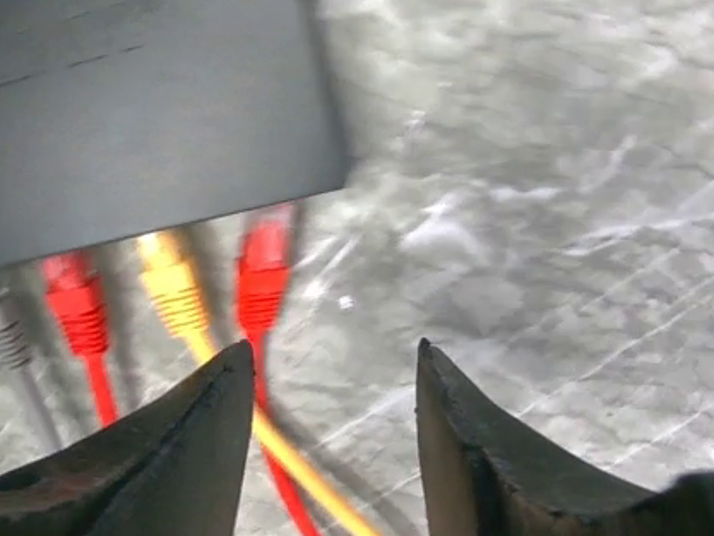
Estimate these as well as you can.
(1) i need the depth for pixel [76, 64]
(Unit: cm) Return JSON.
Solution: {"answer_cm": 16.0}
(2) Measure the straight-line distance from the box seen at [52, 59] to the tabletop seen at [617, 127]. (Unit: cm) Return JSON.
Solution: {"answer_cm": 14.6}
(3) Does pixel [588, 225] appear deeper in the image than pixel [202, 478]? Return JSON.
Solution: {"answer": true}
